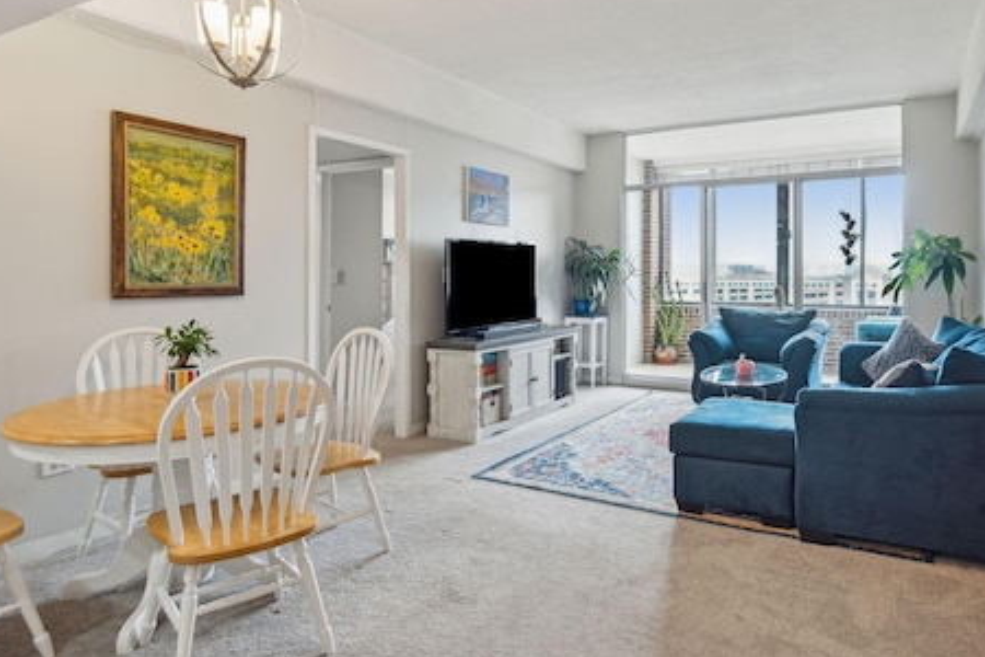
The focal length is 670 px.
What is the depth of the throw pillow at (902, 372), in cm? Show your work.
Edge pixels: (872, 384), (932, 378)
True size ≈ 26.7 cm
Size in pixels = √((932 - 872)² + (384 - 378)²) = 60 px
Depth = focal length · true size / size in pixels = 670 · 26.7 / 60 = 298.1 cm
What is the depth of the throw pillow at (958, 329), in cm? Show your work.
Edge pixels: (940, 317), (977, 330)
True size ≈ 25.2 cm
Size in pixels = √((977 - 940)² + (330 - 317)²) = 39 px
Depth = focal length · true size / size in pixels = 670 · 25.2 / 39 = 432.9 cm
